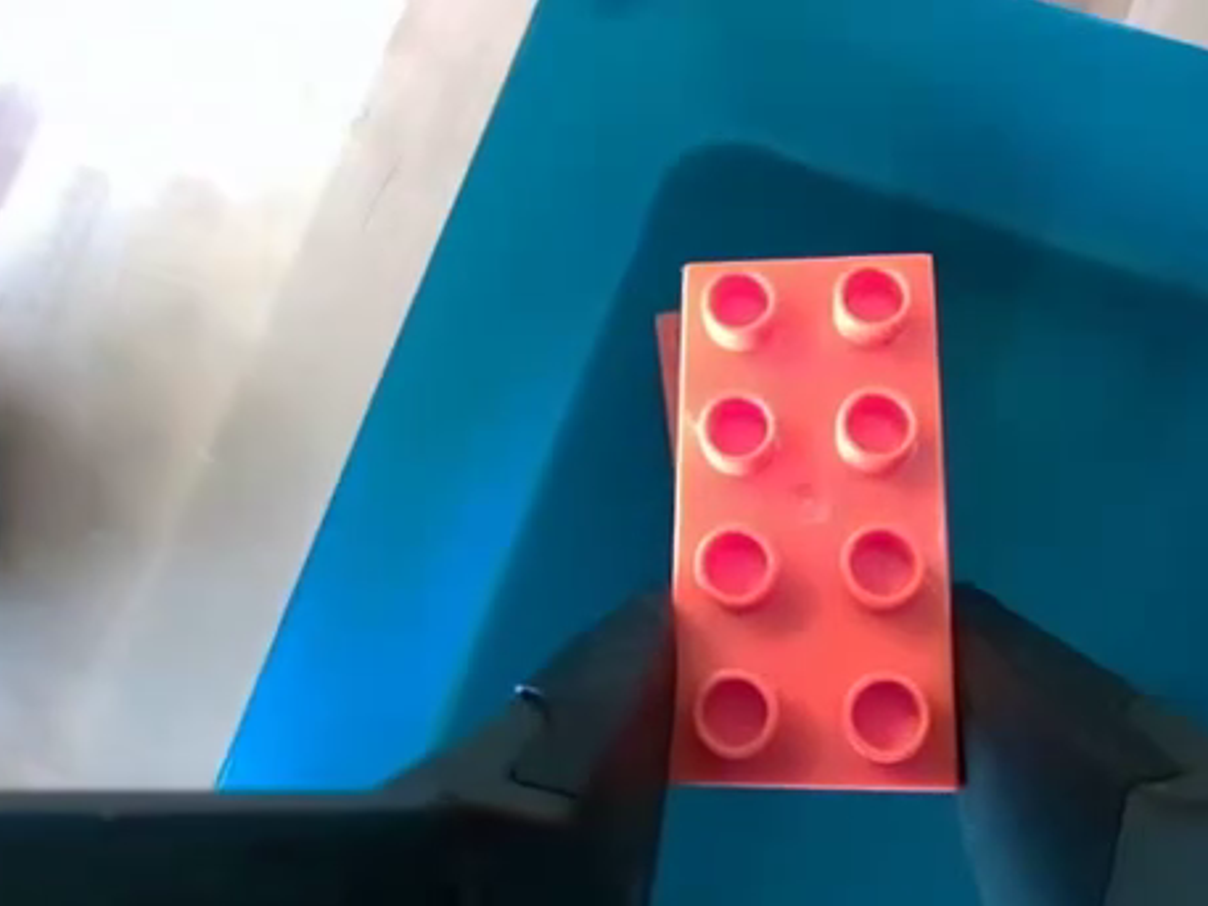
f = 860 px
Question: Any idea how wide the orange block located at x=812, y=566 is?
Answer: 3.1 centimeters

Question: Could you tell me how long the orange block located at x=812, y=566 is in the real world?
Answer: 6.2 centimeters

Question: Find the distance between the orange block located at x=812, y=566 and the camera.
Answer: 9.8 centimeters

